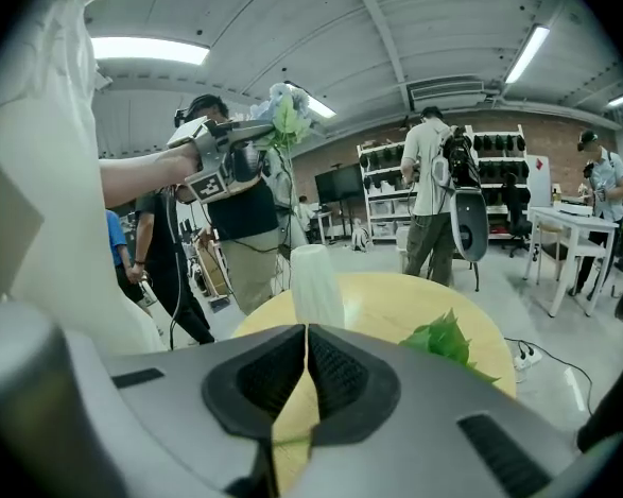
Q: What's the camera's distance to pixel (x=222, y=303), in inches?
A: 74.7 in
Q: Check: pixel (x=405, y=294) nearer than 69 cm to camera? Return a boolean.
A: true
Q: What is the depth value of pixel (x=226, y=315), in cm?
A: 167.1 cm
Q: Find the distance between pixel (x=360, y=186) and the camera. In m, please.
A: 3.223 m
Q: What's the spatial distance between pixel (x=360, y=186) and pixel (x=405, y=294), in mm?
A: 3286 mm
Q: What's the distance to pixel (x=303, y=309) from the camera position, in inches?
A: 8.0 in
